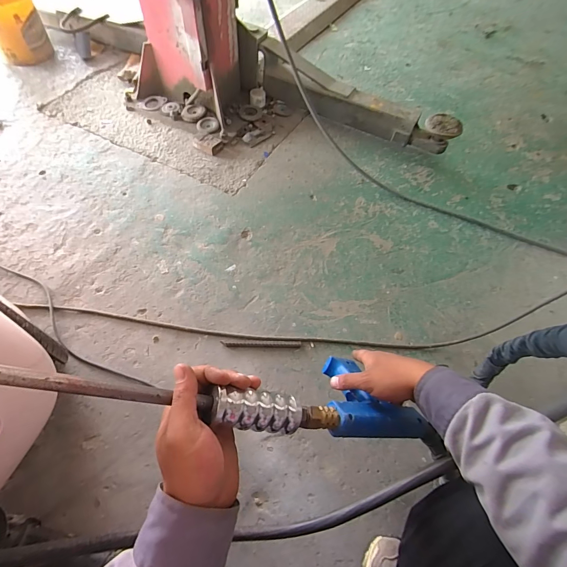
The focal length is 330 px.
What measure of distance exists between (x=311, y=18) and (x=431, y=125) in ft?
3.744

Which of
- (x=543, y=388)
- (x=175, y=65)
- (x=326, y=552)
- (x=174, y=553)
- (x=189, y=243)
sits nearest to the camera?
(x=174, y=553)

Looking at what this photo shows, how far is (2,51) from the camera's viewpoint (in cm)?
142.5

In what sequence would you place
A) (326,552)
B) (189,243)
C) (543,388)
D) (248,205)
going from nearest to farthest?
1. (326,552)
2. (543,388)
3. (189,243)
4. (248,205)

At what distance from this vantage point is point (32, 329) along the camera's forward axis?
59.1 cm

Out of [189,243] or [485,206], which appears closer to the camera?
[189,243]

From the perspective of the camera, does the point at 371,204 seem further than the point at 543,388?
Yes

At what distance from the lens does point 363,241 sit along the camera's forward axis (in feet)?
3.524

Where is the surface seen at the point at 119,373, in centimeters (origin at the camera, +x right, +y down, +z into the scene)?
(-39.3, 21.6, 79.8)

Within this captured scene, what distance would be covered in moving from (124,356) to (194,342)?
170 mm

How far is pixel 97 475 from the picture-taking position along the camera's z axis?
68.6 centimetres

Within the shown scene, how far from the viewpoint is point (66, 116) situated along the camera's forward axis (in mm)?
1329

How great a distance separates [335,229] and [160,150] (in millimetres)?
730

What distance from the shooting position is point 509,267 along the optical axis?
3.473 feet

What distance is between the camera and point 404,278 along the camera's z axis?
3.286 ft

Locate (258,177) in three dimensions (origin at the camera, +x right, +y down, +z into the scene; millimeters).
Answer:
(-91, -382, 1202)

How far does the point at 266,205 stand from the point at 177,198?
11.83 inches

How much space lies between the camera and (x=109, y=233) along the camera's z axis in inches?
40.06

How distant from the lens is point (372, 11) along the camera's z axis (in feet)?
6.728

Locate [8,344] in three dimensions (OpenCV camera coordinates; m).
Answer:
(-0.378, 0.084, 0.459)

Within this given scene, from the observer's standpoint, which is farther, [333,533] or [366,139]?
[366,139]

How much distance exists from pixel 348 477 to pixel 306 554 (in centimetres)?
15.8

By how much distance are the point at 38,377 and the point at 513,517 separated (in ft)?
1.403
